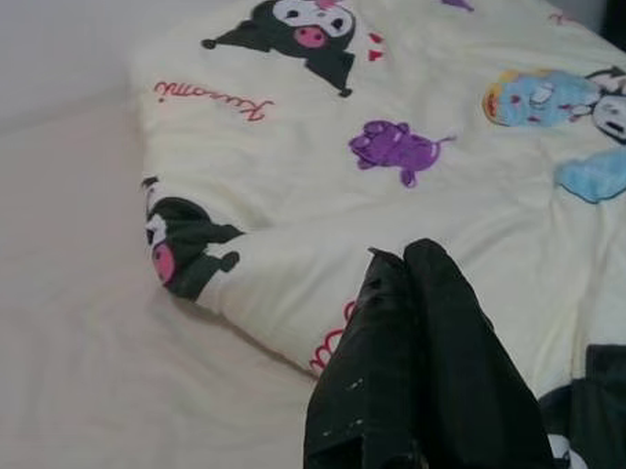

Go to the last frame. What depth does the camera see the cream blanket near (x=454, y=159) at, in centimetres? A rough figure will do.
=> 58 centimetres.
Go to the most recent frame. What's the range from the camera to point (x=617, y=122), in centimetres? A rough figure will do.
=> 58 centimetres.
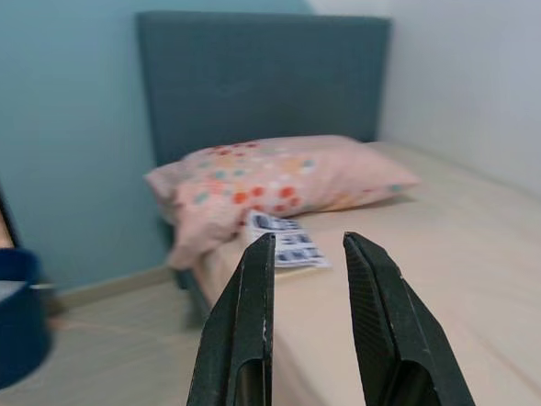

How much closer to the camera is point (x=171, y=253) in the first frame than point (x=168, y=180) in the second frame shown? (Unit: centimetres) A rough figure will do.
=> 43 centimetres.
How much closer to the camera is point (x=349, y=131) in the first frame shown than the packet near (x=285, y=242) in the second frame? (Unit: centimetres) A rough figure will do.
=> 12 centimetres.
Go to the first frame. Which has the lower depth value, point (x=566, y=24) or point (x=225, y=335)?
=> Point (x=225, y=335).
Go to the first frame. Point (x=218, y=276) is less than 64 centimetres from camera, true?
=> Yep.
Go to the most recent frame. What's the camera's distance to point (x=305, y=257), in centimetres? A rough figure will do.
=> 71 centimetres.
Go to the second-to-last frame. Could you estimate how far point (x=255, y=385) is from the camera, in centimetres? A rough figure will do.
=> 46 centimetres.
